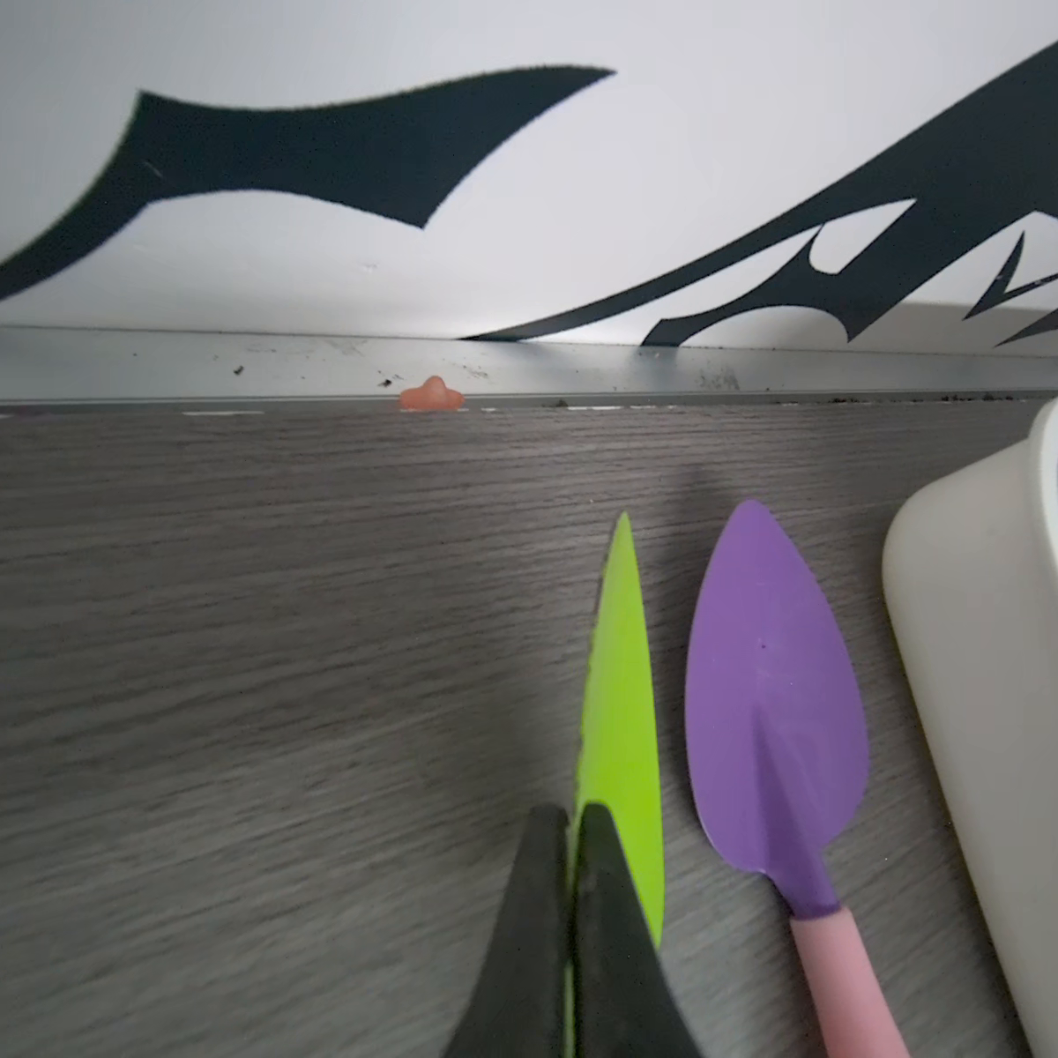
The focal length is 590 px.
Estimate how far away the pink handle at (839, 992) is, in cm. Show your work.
Real size ≈ 1.8 cm
Edges: (815, 1003), (876, 978)
Size in the image = √((876 − 815)² + (1003 − 978)²) = 66 px
Distance from the camera = focal length × real size ÷ size in the image = 590 × 1.8 ÷ 66 = 16.1 cm
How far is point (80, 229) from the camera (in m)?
0.14
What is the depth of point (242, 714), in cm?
13.4
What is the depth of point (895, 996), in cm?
18.1
